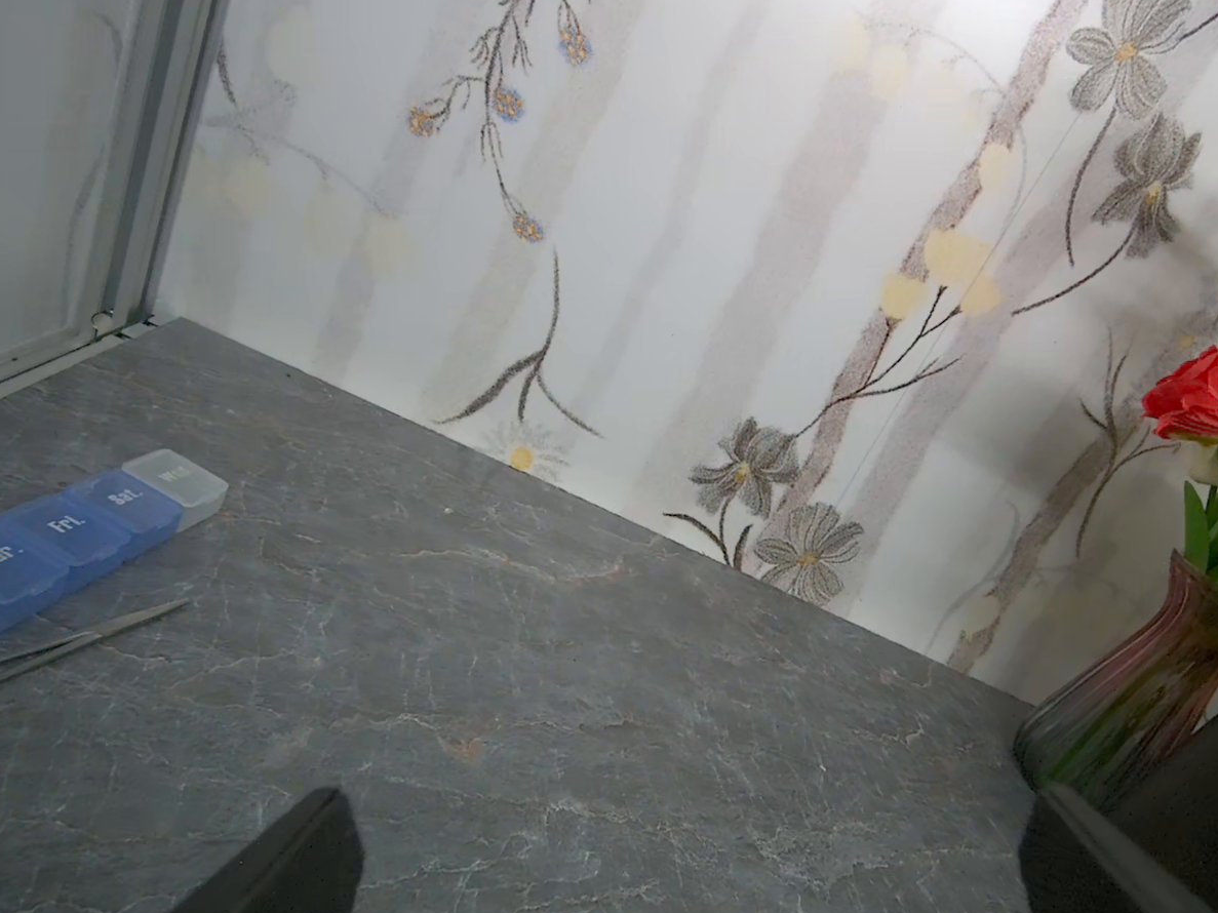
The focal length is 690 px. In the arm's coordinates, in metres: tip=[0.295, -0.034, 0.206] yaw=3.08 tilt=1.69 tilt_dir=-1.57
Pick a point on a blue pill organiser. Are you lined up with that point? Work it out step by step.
Blue pill organiser: pixel (4, 567)
Where the gripper would land if lowered vertically: below the image
Error right in the image ≈ -0.199 m
Error up in the image ≈ 0.159 m
Image right, in the arm's axes = (cos(yaw), sin(yaw)) = (cos(3.08), sin(3.08)) = (-0.998, 0.062)
Image up, in the arm's axes = (-sin(yaw), cos(yaw)) = (-0.062, -0.998)
Move = error right * image right + error up * image up = -0.199 * (-0.998, 0.062) + 0.159 * (-0.062, -0.998) = (0.189, -0.171) m
New position = tip + move = (0.295, -0.034) + (0.189, -0.171) = (0.484, -0.205) m
Length of the move = sqrt(0.189^2 + (-0.171)^2) = 0.255 m
Lined up (within 0.02 m)? 0.255 >= 0.02, so no
